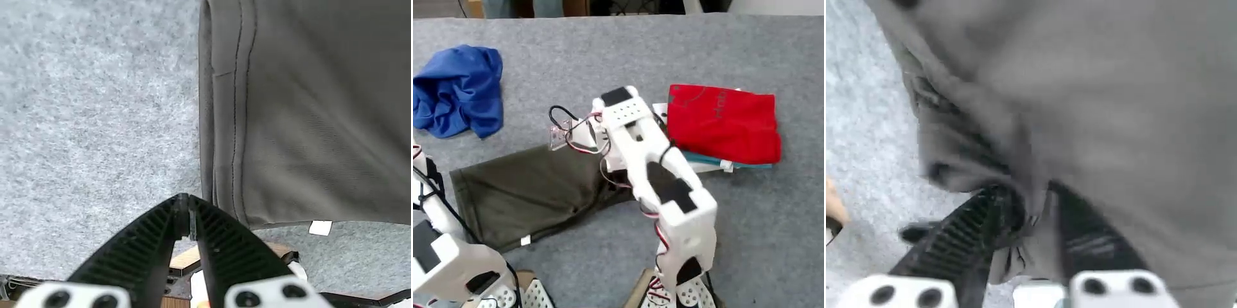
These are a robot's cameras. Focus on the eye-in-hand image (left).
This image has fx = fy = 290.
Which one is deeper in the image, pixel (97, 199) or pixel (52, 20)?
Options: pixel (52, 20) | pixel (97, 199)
pixel (97, 199)

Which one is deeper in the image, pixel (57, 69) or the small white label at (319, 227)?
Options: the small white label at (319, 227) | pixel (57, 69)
the small white label at (319, 227)

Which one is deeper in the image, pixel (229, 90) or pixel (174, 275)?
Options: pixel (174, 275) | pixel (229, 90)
pixel (174, 275)

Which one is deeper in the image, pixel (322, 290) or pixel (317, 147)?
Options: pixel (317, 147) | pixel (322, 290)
pixel (322, 290)

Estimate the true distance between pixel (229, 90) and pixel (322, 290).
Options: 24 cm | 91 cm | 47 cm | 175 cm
24 cm

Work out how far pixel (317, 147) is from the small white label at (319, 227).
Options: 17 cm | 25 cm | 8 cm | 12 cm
8 cm

